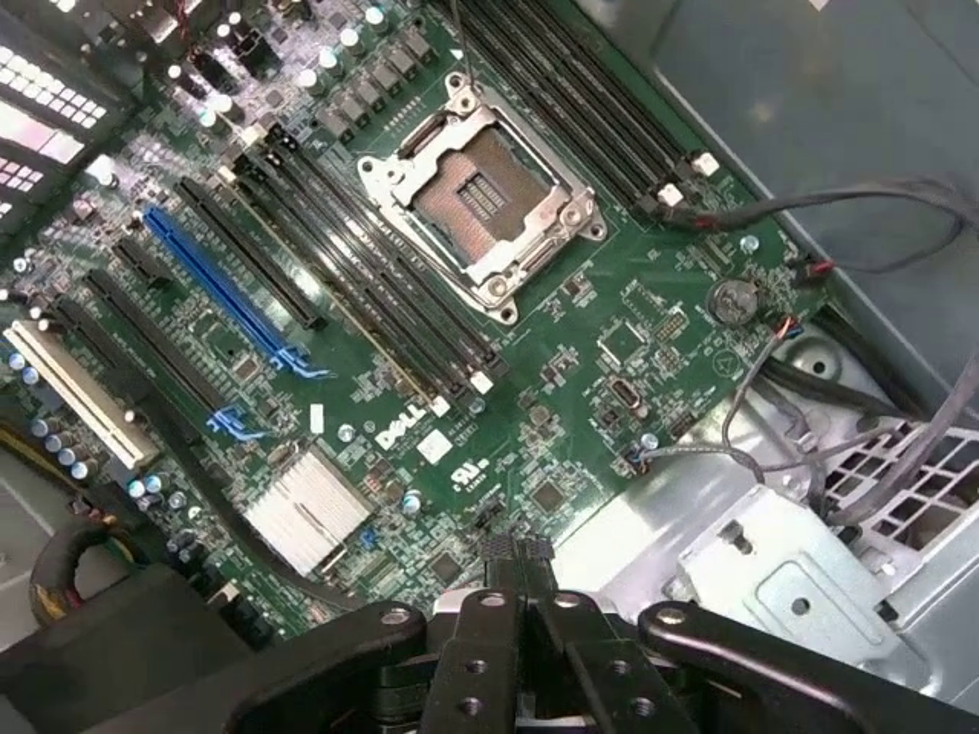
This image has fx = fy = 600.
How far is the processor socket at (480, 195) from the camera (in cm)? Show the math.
Real span ≈ 8.6 cm
Edges: (417, 128), (545, 264)
Apparent span = sqrt((545 - 417)^2 + (264 - 128)^2) = 187 px
Distance = focal length * real span / apparent span = 600 * 8.6 / 187 = 27.6 cm
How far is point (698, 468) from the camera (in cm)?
29.5
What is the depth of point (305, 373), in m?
0.270
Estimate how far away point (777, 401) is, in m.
0.295
